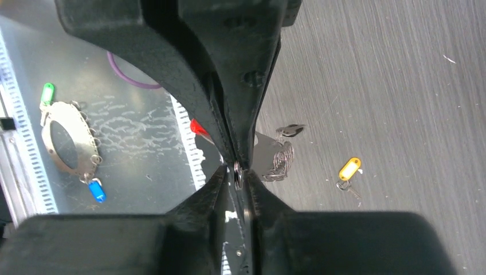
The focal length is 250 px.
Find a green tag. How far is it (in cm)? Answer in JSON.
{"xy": [47, 91], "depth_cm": 53.0}
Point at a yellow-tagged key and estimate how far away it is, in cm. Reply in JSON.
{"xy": [353, 164], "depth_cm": 45.9}
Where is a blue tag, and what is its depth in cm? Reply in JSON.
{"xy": [98, 194], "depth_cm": 53.4}
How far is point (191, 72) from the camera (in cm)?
8.3
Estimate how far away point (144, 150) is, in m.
0.516
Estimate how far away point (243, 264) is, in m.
0.512
